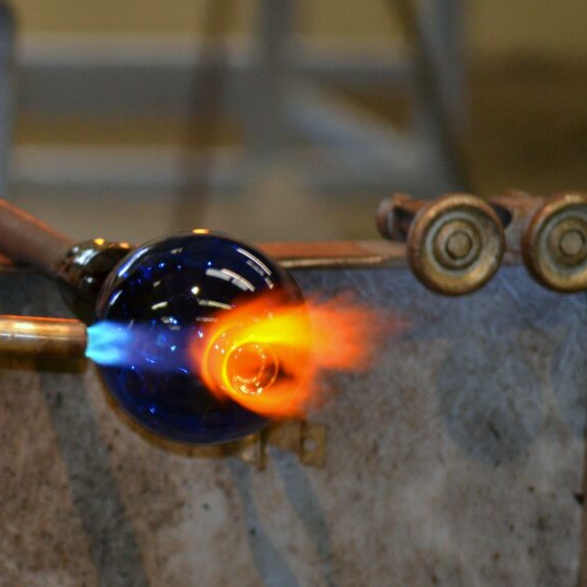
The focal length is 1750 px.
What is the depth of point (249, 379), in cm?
77.8
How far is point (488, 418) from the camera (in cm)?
95.2
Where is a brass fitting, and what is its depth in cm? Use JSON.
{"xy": [10, 335], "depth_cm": 79.8}
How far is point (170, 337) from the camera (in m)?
0.770
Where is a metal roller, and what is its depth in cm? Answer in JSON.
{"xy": [446, 239], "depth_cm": 85.9}
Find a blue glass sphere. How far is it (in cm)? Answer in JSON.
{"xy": [177, 327], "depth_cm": 76.8}
